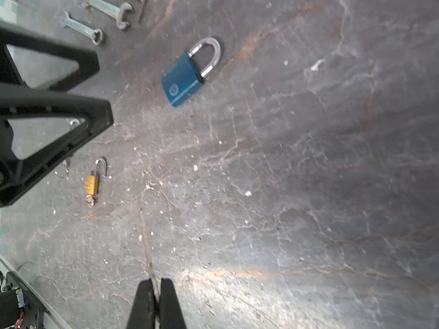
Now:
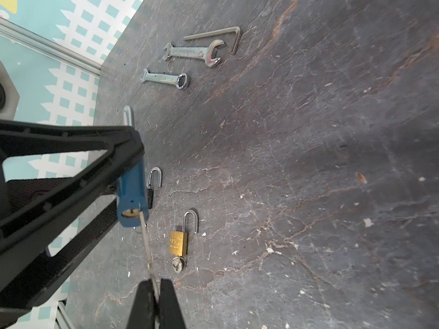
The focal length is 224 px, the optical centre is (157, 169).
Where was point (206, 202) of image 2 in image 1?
[112, 152]
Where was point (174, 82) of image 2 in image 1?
[91, 37]
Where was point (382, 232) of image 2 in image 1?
[200, 173]
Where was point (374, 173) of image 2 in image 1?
[202, 137]
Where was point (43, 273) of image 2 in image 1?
moved
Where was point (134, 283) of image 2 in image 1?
[59, 219]
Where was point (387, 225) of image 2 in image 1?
[203, 169]
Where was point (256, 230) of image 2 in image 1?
[141, 173]
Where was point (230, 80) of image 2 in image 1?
[134, 47]
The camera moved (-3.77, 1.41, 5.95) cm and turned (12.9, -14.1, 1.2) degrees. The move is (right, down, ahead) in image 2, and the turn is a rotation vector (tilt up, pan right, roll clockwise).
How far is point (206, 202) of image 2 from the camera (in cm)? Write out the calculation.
Same point in image 1: (112, 152)
Lens distortion: small
With the camera's turn undone = (112, 152) rotated by (-12.9, 14.1, -1.2) degrees = (168, 203)
Disparity in x = 168 - 206 = -38 px
Pixels from centre = 168 - 157 = 11 px
Depth = (focal length * move right - pixels from centre * move ahead) / disparity = (224 * (-3.77) - 11 * 5.95) / (-38) = (-844.48 - 65.45) / (-38) = -909.93 / (-38) = 23.9 cm
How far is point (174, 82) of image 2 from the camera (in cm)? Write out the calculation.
Same point in image 1: (91, 37)
Lens distortion: small, but non-square pixels can throw off triangulation
Depth ~ 33.1 cm
